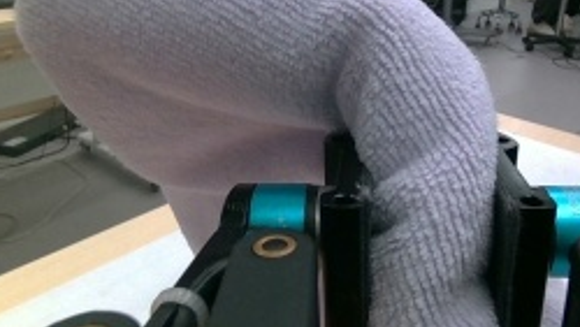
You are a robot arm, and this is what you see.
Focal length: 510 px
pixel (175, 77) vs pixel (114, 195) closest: pixel (175, 77)
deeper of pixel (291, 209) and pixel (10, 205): pixel (10, 205)
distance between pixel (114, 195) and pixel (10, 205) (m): 0.310
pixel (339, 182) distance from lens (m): 0.082
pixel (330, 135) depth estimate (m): 0.096
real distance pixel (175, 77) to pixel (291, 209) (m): 0.035
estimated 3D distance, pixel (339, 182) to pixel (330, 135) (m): 0.016
